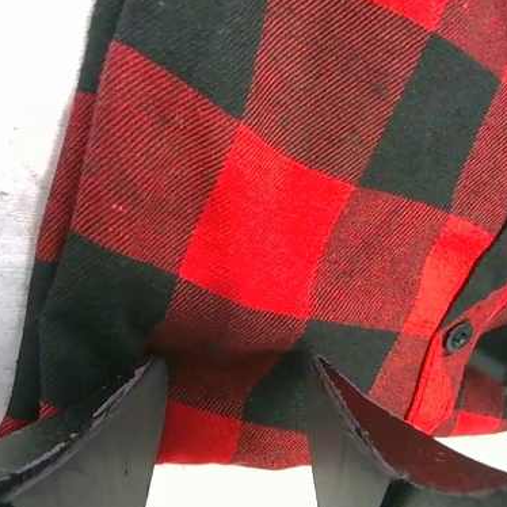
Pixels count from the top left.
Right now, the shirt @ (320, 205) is 0.053 meters from the gripper tips.
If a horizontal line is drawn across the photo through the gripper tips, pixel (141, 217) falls above it.
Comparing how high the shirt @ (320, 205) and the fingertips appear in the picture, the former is higher.
